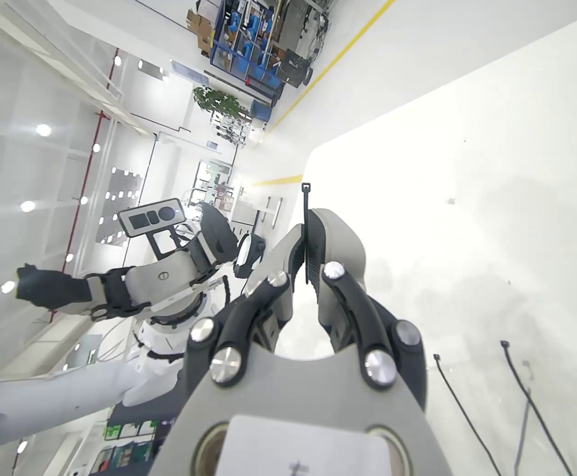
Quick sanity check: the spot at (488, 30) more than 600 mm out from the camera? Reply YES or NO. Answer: YES
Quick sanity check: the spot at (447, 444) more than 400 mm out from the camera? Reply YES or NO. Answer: NO
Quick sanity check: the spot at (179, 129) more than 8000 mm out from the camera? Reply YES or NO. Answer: NO
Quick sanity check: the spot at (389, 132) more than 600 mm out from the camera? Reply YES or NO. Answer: NO
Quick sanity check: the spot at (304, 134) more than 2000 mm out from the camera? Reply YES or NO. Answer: YES
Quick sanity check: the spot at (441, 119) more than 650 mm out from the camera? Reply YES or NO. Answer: NO
